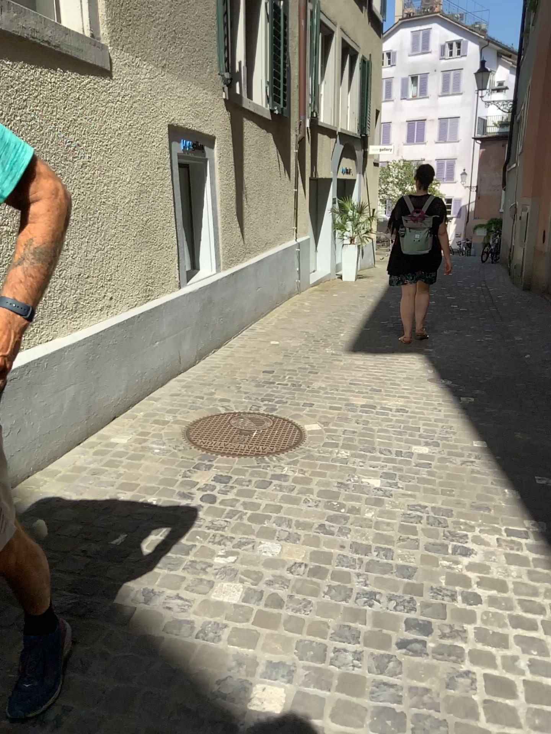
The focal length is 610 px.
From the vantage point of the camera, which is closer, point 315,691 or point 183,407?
point 315,691

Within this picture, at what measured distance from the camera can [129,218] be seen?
387cm

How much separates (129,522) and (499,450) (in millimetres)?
2060

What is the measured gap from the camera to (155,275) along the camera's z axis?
4.31 metres

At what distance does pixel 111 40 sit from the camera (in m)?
3.62

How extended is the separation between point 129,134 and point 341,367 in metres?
2.34

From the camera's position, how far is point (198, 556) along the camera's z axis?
7.54 feet

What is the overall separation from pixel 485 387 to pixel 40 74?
3465 millimetres

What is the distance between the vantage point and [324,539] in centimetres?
245

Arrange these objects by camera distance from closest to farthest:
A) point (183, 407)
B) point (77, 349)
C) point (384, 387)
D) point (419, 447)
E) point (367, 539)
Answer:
point (367, 539) → point (77, 349) → point (419, 447) → point (183, 407) → point (384, 387)

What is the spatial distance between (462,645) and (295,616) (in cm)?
53

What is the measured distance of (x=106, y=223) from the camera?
11.8ft

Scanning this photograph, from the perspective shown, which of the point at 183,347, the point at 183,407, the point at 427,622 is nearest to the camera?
the point at 427,622

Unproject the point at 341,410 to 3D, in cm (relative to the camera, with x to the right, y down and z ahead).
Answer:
(42, 29, 396)

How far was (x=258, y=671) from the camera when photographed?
1774mm

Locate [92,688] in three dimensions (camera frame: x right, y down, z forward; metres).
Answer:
(-0.51, 0.90, 1.70)

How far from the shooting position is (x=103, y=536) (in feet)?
7.90

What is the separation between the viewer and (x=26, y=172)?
3.79ft

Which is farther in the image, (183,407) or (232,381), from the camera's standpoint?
(232,381)

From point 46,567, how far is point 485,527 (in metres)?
1.78

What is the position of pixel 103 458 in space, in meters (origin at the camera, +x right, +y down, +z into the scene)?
(-0.88, 0.48, 3.11)

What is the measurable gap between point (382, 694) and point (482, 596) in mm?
609
